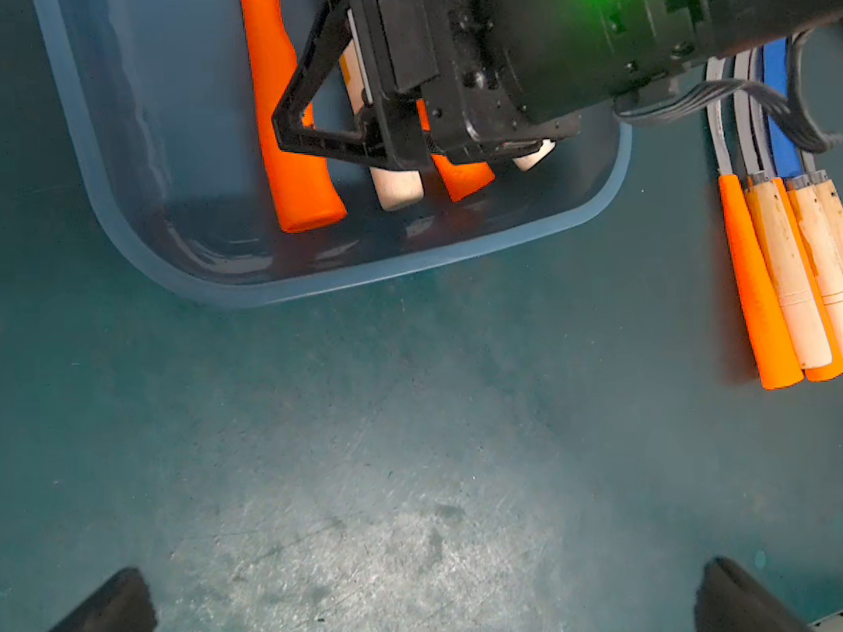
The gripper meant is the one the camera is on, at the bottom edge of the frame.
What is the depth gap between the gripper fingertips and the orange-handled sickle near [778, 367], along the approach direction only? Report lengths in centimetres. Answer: Approximately 24.6 centimetres
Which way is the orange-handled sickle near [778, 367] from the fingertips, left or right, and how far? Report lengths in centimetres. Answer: Right 25.8 centimetres
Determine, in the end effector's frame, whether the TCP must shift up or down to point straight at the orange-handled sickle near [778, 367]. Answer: Down
